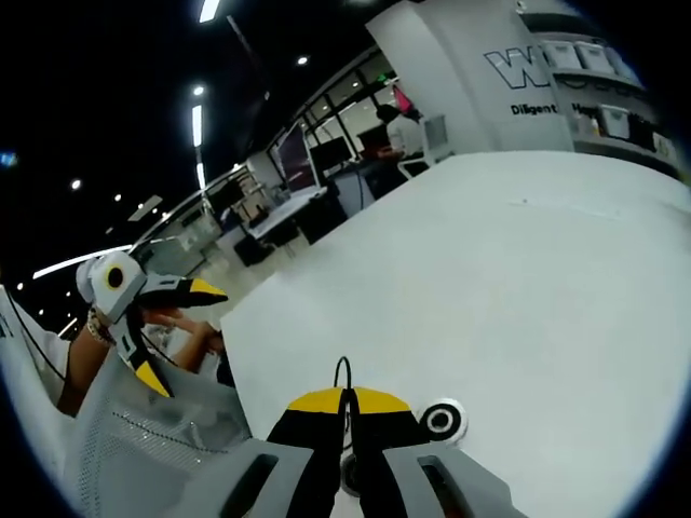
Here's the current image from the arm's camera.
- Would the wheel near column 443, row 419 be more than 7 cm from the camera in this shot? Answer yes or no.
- Yes.
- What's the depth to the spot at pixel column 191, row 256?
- Roughly 446.0 cm.
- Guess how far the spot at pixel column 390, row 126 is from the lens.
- Roughly 170.1 cm.
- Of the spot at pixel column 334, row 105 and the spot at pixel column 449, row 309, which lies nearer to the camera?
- The spot at pixel column 449, row 309.
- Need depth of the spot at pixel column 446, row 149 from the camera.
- Roughly 167.1 cm.
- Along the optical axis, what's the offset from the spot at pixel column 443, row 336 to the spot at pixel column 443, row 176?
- Roughly 47.7 cm.
